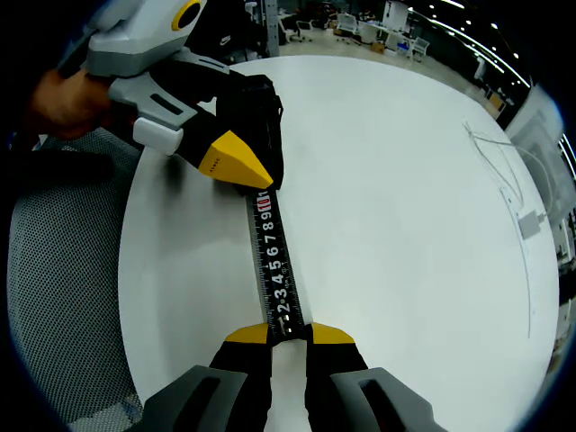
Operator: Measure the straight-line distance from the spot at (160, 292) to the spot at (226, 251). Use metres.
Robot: about 0.074 metres
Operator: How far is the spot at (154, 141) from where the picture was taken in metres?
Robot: about 0.087 metres
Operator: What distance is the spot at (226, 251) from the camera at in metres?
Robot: about 0.147 metres
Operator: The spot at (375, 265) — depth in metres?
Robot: about 0.139 metres
